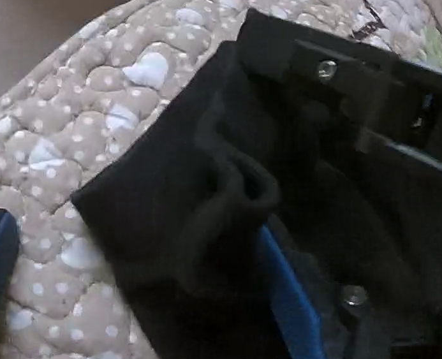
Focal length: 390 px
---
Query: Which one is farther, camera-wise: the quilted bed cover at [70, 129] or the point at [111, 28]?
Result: the point at [111, 28]
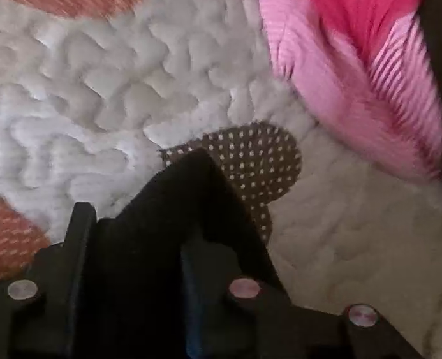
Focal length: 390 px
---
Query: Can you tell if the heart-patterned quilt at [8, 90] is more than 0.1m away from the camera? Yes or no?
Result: yes
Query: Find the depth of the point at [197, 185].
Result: about 0.133m
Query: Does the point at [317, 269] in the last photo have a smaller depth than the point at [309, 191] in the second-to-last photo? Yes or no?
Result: no
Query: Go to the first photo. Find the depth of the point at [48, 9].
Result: about 0.410m
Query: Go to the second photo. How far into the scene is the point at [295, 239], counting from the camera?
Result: about 0.197m
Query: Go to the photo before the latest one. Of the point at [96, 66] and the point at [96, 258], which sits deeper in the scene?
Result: the point at [96, 66]
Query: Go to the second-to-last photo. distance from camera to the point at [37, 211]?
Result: about 0.113m
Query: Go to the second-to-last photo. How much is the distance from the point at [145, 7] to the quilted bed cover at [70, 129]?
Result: about 0.072m
